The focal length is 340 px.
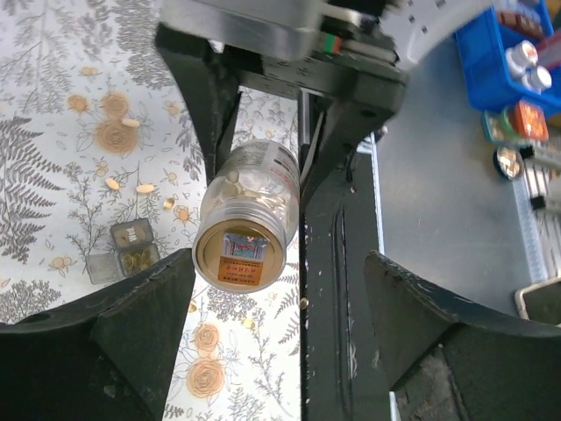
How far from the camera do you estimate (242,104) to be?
0.476m

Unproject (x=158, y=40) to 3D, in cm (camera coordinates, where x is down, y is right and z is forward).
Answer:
(-6.7, -4.8, 13.2)

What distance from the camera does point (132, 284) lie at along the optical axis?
9.9cm

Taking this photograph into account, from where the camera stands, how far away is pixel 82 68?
1.321 ft

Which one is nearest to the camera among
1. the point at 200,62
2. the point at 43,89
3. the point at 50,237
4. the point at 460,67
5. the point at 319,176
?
the point at 200,62

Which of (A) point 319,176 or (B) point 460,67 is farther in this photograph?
(B) point 460,67

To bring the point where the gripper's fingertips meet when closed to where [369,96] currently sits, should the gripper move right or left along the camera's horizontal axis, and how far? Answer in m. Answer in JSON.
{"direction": "right", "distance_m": 0.037}

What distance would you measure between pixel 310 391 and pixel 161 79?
43.1 centimetres

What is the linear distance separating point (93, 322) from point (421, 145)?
61.2 centimetres

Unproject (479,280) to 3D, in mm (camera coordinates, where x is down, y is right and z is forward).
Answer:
(111, 331, 565)

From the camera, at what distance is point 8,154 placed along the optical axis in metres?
0.350

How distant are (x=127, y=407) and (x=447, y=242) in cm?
56.6

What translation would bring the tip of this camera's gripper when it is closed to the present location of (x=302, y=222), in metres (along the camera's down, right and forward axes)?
(-0.008, 0.030, 0.316)

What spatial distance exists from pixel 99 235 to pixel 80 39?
0.244 metres

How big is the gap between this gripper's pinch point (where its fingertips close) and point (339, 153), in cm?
6.7

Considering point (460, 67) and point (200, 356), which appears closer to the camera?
point (200, 356)

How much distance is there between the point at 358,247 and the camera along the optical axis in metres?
0.484

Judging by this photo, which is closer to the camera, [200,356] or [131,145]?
[200,356]

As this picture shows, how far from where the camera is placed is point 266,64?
0.524 feet

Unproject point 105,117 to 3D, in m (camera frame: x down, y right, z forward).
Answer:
(-0.113, -0.207, 0.398)

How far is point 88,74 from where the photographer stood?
0.403 metres

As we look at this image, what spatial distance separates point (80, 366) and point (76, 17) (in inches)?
19.39

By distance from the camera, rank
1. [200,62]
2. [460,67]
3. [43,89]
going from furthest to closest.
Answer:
[460,67]
[43,89]
[200,62]

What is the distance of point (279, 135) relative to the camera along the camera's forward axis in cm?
48.7

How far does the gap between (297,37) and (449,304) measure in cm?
7.7

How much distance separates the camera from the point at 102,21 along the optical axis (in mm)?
428

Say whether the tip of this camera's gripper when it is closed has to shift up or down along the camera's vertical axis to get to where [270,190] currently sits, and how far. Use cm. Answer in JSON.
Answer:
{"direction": "up", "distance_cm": 3.0}
